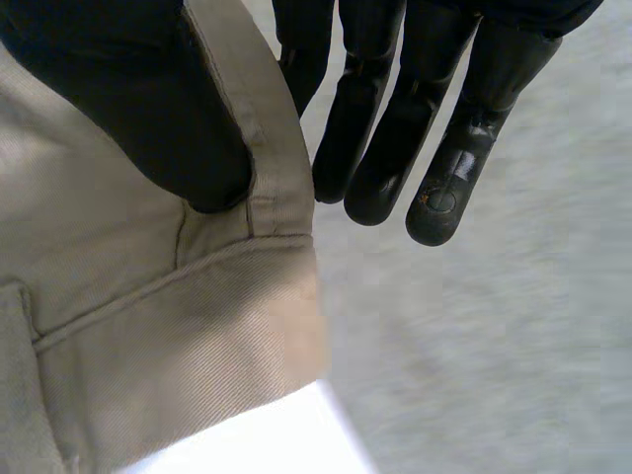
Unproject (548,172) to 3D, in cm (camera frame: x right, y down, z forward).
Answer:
(24.3, -6.3, 39.7)

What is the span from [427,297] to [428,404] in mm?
112

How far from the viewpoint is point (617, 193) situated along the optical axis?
383 millimetres

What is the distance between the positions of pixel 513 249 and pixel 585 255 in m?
0.07

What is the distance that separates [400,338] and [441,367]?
0.170 ft

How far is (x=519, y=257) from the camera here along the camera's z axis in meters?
0.40

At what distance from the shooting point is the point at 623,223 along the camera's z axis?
1.248 feet

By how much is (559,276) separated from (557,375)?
0.10 metres

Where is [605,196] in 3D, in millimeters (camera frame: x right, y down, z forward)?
(293, -38, 385)

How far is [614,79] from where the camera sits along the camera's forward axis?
39.1 cm

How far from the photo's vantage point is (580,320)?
0.38 metres

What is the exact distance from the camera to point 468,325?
404 mm

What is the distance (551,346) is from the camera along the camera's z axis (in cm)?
38.8

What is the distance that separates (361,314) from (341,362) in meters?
0.06

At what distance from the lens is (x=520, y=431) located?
0.39m

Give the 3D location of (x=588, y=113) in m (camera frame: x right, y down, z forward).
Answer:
(0.281, -0.123, 0.393)

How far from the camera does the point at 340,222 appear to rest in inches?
17.11

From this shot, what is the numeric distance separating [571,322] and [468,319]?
0.10 m
